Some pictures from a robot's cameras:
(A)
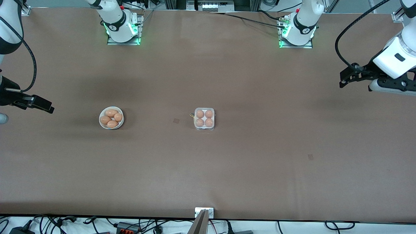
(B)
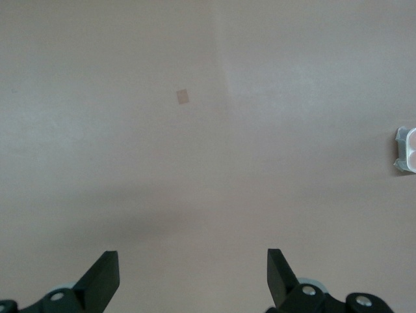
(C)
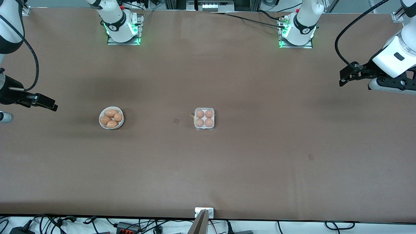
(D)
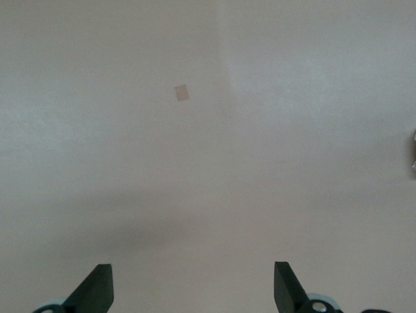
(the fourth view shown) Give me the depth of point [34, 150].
56.8 cm
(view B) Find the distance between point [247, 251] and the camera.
59.7 cm
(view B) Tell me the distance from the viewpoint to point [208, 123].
56.6 cm
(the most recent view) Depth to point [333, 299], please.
59.6 cm
